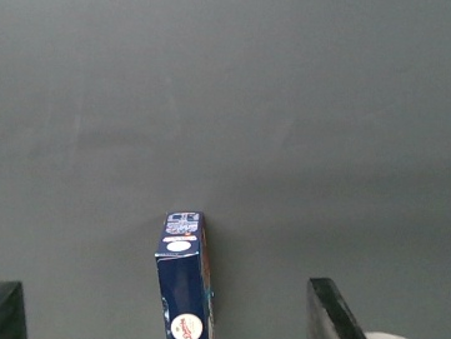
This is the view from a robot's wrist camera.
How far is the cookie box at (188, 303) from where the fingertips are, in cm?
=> 34.5 centimetres
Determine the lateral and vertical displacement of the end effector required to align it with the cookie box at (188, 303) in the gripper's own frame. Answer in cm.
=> 0.5 centimetres to the right, 17.8 centimetres down
